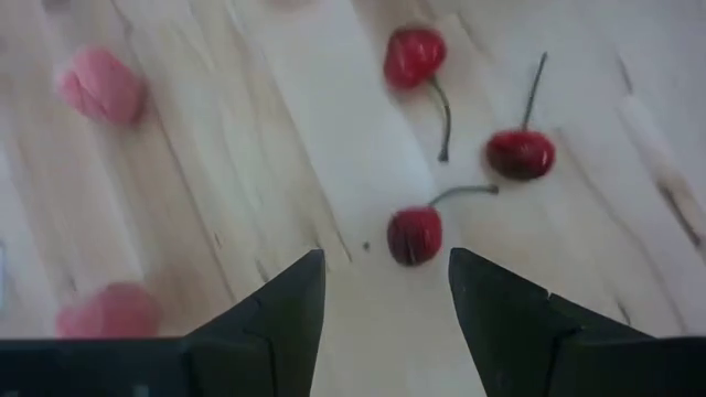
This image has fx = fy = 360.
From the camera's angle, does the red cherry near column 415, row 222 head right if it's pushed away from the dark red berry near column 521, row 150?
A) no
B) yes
A
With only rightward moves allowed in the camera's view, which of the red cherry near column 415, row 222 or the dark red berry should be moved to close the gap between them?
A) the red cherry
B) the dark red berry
A
